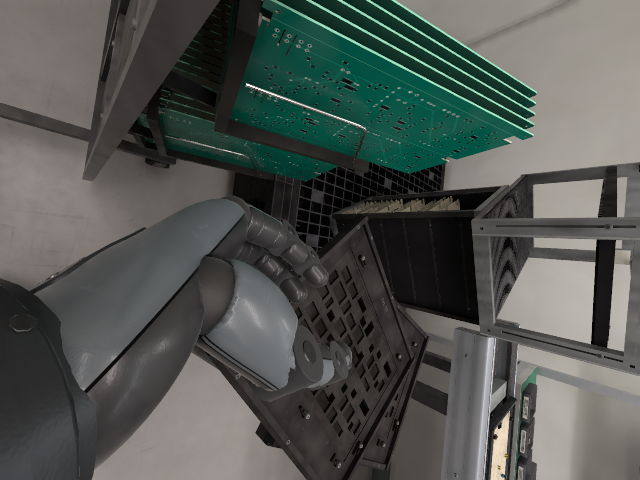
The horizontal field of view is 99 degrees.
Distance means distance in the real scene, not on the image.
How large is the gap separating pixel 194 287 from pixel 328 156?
0.319 meters

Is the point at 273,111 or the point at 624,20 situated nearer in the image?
the point at 273,111

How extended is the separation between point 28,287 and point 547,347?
1203mm

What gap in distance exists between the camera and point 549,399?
1192 mm

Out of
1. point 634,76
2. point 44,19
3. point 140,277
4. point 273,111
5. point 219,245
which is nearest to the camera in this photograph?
point 140,277

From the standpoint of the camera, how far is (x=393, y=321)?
19.09 inches

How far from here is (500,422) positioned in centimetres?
72.7

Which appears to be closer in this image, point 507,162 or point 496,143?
point 496,143

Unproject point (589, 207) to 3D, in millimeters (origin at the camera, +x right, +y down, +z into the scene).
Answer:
(1163, -140, 1171)

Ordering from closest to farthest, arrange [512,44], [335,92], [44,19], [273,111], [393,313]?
1. [335,92]
2. [273,111]
3. [393,313]
4. [44,19]
5. [512,44]

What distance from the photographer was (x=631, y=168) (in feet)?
2.343

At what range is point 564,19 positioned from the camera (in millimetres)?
1310

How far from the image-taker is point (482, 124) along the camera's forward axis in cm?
25.8

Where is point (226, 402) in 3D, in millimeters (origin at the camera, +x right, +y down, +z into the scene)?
(-358, 622, 1039)

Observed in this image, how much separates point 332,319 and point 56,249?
2.530 ft

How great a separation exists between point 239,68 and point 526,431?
1260 millimetres

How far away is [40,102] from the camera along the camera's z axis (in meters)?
0.668

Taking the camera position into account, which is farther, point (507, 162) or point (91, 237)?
point (507, 162)

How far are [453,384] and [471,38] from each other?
1.858 m

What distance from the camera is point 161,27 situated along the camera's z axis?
0.145 meters

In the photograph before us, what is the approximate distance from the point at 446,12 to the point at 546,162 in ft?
3.092

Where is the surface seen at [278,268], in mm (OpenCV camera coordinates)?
(-29, 20, 190)

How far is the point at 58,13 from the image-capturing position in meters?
0.683
